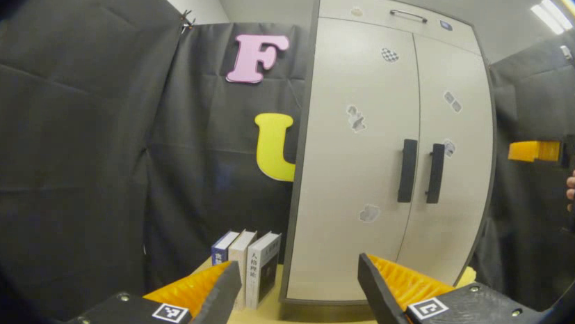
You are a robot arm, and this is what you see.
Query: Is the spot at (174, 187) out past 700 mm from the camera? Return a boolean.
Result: true
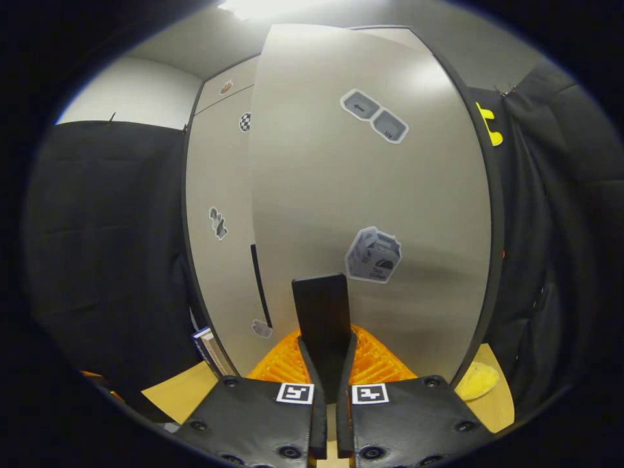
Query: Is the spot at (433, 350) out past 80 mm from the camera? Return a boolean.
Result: true
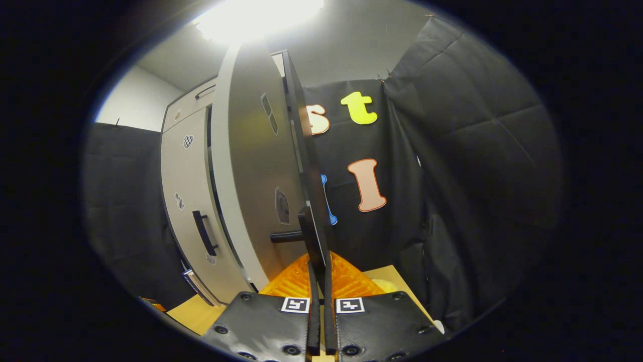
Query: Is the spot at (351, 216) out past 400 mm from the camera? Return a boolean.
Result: true
